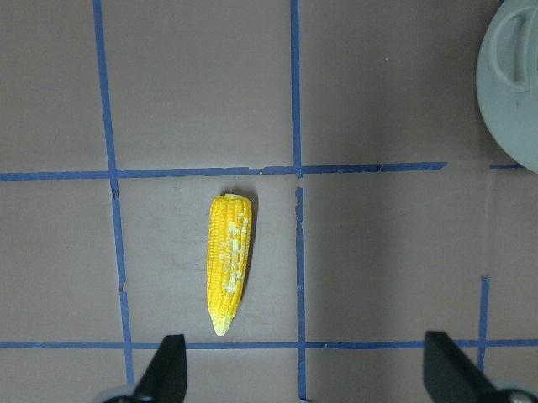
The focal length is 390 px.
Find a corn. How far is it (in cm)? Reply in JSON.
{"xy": [230, 214], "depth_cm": 45.7}
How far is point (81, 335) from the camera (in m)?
0.537
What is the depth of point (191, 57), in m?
0.469
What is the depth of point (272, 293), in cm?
51.6
